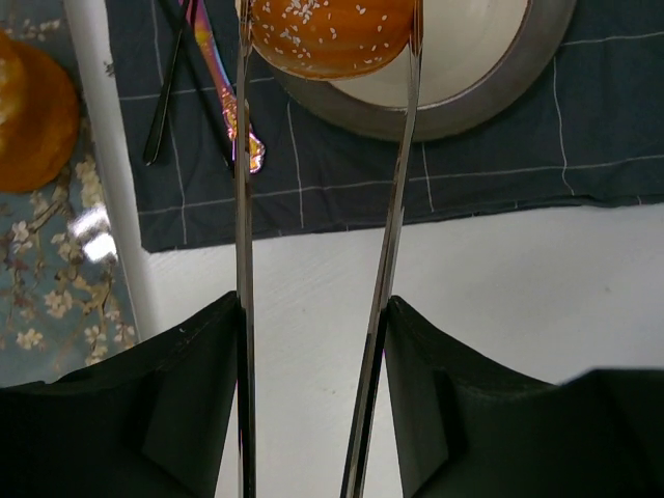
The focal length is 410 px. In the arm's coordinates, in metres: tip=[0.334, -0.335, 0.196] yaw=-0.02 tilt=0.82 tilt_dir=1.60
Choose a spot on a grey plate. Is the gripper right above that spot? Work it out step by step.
Grey plate: at (498, 93)
Spot straight below the gripper: (332, 263)
Error right in the picture ≈ 0.113 m
Error up in the picture ≈ 0.119 m
Picture right, in the arm's axes = (cos(yaw), sin(yaw)) = (cos(-0.02), sin(-0.02)) = (1.000, -0.020)
Picture up, in the arm's axes = (-sin(yaw), cos(yaw)) = (0.020, 1.000)
Move = error right × picture right + error up × picture up = 0.113 × (1.000, -0.020) + 0.119 × (0.020, 1.000) = (0.115, 0.117) m
Target = tip + move = (0.334, -0.335) + (0.115, 0.117) = (0.449, -0.218) m
Length of the move = √(0.115² + 0.117²) = 0.164 m
Lined up (within 0.02 m)? 0.164 ≥ 0.02, so no
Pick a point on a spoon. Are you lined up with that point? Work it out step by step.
Spoon: at (223, 93)
Spot straight below the gripper: (332, 263)
Error right in the picture ≈ -0.085 m
Error up in the picture ≈ 0.130 m
Picture right, in the arm's axes = (cos(yaw), sin(yaw)) = (cos(-0.02), sin(-0.02)) = (1.000, -0.020)
Picture up, in the arm's axes = (-sin(yaw), cos(yaw)) = (0.020, 1.000)
Move = error right × picture right + error up × picture up = -0.085 × (1.000, -0.020) + 0.130 × (0.020, 1.000) = (-0.082, 0.132) m
Target = tip + move = (0.334, -0.335) + (-0.082, 0.132) = (0.252, -0.203) m
Length of the move = √((-0.082)² + 0.132²) = 0.155 m
Lined up (within 0.02 m)? 0.155 ≥ 0.02, so no
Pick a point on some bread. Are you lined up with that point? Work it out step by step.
Bread: at (330, 35)
Spot straight below the gripper: (332, 263)
Error right in the picture ≈ 0.004 m
Error up in the picture ≈ 0.106 m
Picture right, in the arm's axes = (cos(yaw), sin(yaw)) = (cos(-0.02), sin(-0.02)) = (1.000, -0.020)
Picture up, in the arm's axes = (-sin(yaw), cos(yaw)) = (0.020, 1.000)
Move = error right × picture right + error up × picture up = 0.004 × (1.000, -0.020) + 0.106 × (0.020, 1.000) = (0.006, 0.106) m
Target = tip + move = (0.334, -0.335) + (0.006, 0.106) = (0.340, -0.229) m
Length of the move = √(0.006² + 0.106²) = 0.106 m
Lined up (within 0.02 m)? 0.106 ≥ 0.02, so no
